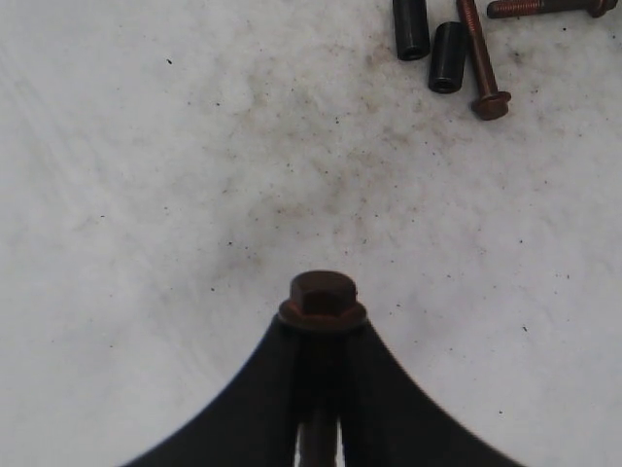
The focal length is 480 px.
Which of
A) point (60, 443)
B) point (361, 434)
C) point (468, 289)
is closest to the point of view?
point (361, 434)

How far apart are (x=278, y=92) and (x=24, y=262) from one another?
15.0 cm

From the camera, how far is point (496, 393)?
0.814 ft

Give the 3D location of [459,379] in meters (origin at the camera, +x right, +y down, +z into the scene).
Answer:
(0.075, 0.085, 0.247)

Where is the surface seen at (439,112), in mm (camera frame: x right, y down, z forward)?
(71, -56, 267)

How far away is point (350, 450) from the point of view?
0.319 ft

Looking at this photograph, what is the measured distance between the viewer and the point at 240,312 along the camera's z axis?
0.238 m

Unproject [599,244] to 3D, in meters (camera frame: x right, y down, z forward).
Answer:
(0.158, 0.018, 0.267)

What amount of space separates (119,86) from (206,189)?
0.227ft

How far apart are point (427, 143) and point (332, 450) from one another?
188mm

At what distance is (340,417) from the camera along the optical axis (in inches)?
4.27

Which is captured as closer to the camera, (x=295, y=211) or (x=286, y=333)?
(x=286, y=333)

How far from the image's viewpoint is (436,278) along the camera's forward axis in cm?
25.3

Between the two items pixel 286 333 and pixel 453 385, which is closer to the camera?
pixel 286 333

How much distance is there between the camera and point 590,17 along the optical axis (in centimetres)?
28.7

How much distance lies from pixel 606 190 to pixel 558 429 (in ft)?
0.434

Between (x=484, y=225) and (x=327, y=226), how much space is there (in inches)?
3.39

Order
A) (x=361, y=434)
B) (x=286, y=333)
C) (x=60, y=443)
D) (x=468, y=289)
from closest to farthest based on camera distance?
(x=361, y=434)
(x=286, y=333)
(x=60, y=443)
(x=468, y=289)

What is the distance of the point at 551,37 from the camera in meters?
0.282

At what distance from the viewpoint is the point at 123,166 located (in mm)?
242

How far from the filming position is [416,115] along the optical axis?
0.870 ft

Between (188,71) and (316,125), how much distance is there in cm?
7.3

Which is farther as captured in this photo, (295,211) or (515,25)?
(515,25)
